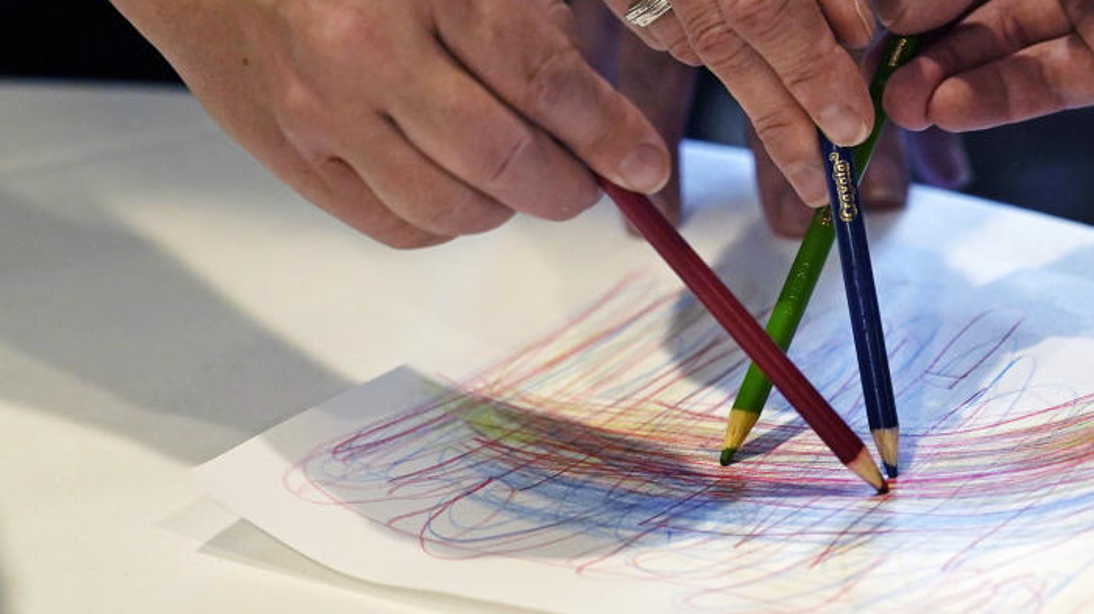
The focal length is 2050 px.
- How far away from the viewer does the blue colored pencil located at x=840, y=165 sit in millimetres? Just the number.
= 495
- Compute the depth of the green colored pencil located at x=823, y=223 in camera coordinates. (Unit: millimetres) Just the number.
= 512
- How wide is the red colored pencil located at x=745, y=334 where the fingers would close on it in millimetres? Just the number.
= 6
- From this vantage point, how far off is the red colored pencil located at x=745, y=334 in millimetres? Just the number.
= 471
